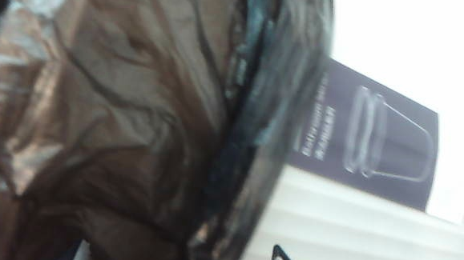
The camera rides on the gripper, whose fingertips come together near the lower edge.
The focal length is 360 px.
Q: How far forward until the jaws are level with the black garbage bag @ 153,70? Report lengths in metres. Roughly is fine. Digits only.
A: 0.02
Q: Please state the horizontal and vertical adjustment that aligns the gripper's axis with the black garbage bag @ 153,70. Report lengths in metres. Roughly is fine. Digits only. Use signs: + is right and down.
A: (-0.01, -0.04)
